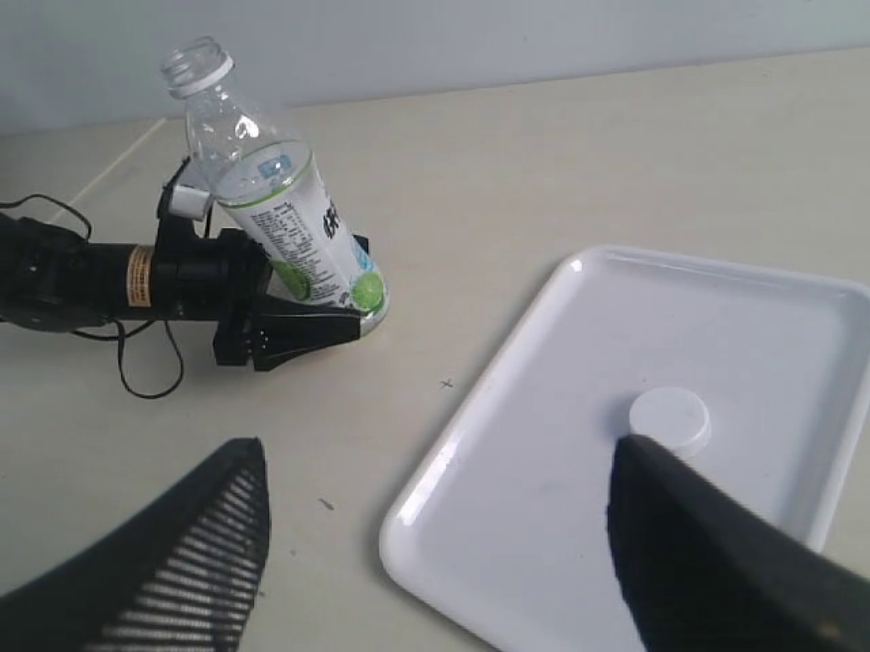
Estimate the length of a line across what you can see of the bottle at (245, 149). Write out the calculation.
Physical span: about 22.6 cm
Endpoints: (172, 55), (378, 322)
Span in the image = sqrt((378 - 172)^2 + (322 - 55)^2) = 337 px
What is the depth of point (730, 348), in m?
0.381
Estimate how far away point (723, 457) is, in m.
0.339
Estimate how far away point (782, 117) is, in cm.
50.9
